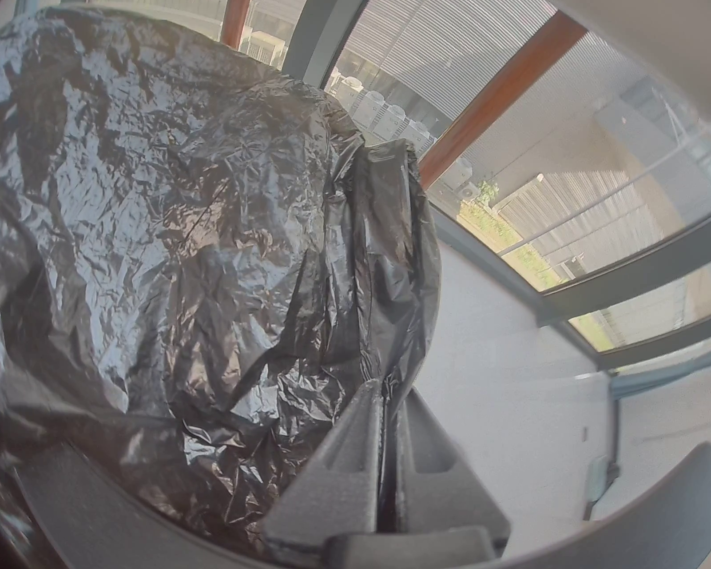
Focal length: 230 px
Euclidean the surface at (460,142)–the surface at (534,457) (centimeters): 127.6
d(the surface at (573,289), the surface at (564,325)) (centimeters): 42.8
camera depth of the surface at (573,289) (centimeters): 80.8
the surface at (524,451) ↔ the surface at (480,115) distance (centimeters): 119.6
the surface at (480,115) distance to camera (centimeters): 12.8
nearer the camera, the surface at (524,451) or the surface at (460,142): surface at (460,142)
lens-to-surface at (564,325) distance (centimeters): 106.6
